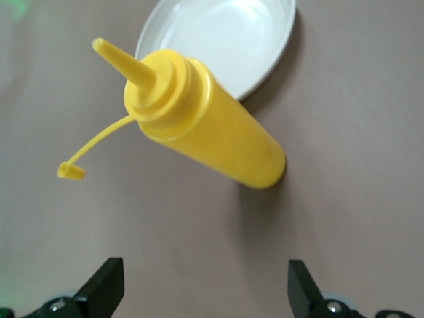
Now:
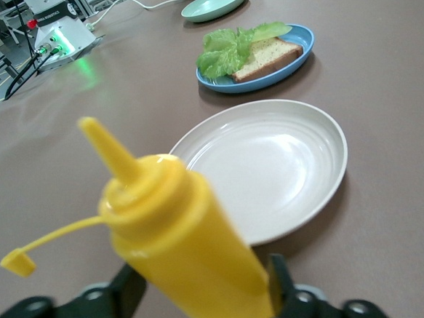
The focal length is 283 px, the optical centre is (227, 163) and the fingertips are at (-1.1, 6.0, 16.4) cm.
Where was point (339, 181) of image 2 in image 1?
[291, 22]
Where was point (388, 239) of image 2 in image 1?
[340, 62]
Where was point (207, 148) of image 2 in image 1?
[170, 35]
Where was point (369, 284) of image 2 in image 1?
[330, 102]
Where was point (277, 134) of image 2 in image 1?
out of view
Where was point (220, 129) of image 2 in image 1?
[174, 12]
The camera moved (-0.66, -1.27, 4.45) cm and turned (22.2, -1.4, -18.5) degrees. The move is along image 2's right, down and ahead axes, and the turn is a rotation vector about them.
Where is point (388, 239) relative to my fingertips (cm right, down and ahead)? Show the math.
Same point in image 1: (340, 62)
Lens distortion: small
With the camera's turn undone = (340, 62) rotated by (-22.2, 1.4, 18.5) degrees = (352, 214)
Disparity in x = 352 - 388 = -36 px
Pixels from centre = 352 - 227 = 125 px
Depth = (focal length * move right - pixels from centre * move ahead) / disparity = (283 * (-0.66) - 125 * 4.45) / (-36) = (-186.78 - 556.25) / (-36) = -743.03 / (-36) = 20.6 cm
Right of the camera ≈ 11.9 cm
Down from the camera ≈ 5.6 cm
From the fingertips = (right, down, depth) - fingertips = (11.9, 5.6, 20.6) - (-1.1, 6.0, 16.4) = (13.0, -0.4, 4.2) cm
Between the fingers? no
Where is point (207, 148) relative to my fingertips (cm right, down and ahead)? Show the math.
Same point in image 1: (170, 35)
Lens distortion: small
With the camera's turn undone = (170, 35) rotated by (-22.2, 1.4, 18.5) degrees = (205, 142)
Disparity in y = 142 - 148 = -6 px, too small to triangulate
Estimated depth ≈ 35.1 cm
Right of the camera = (x - centre x) * depth / focal length = (207 - 227) * 35.1 / 283 = -2.5 cm
Down from the camera = (y - centre y) * depth / focal length = (148 - 163) * 35.1 / 283 = -1.9 cm
From the fingertips = (right, down, depth) - fingertips = (-2.5, -1.9, 35.1) - (-1.1, 6.0, 16.4) = (-1.4, -7.9, 18.7) cm
Between the fingers? no
